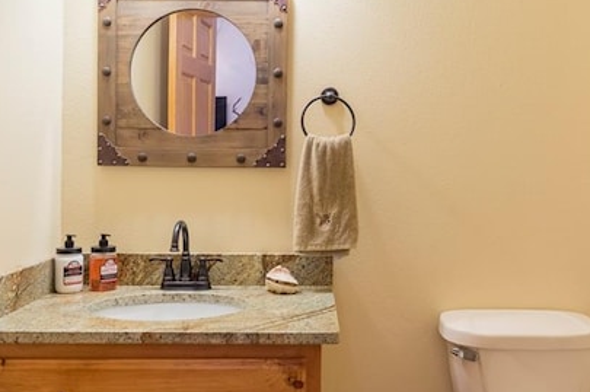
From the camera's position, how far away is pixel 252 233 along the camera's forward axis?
5.35ft

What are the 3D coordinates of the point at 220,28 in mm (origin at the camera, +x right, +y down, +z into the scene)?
(-227, -515, 1597)

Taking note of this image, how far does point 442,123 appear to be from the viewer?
62.6 inches

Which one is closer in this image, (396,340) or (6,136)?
(6,136)

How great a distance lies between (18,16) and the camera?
53.0 inches

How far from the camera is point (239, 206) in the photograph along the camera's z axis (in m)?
1.63

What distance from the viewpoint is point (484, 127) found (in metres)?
1.58

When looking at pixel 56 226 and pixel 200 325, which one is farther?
pixel 56 226

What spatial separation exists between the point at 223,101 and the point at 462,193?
0.79 meters

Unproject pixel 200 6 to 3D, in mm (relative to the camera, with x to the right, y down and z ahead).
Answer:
(-289, -581, 1594)

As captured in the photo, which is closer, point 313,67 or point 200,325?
point 200,325

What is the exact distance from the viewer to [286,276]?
151 centimetres

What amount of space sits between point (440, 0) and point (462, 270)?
833 millimetres

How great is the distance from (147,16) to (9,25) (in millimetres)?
413

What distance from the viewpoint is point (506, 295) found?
1.60m

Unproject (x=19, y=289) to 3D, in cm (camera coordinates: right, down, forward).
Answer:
(-68, 23, 134)

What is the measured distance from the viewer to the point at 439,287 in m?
1.61

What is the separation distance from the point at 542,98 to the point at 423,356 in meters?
0.87

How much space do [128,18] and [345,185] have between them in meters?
0.84

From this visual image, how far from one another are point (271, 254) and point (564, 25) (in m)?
1.14

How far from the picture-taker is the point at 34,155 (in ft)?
4.79
